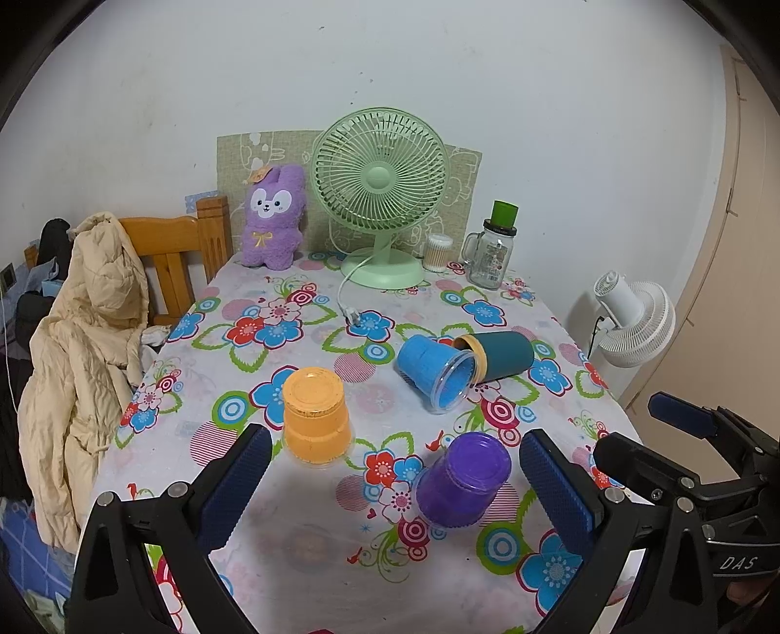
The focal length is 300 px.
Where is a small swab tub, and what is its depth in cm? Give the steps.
Position in the image: (437, 252)
Endpoints: (434, 272), (441, 234)
Size in pixels = sqrt((441 - 434)^2 + (272 - 234)^2) = 39 px
Physical size: about 8.4 cm
Depth = focal length * physical size / size in pixels = 300 * 8.4 / 39 = 64.6 cm
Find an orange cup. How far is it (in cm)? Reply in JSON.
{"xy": [316, 422], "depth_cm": 23.2}
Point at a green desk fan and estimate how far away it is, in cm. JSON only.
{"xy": [383, 194], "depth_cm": 41.5}
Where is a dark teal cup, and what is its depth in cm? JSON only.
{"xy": [499, 355], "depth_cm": 36.3}
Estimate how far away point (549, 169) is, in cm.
58.2
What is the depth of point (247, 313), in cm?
44.6
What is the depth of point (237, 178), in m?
0.532
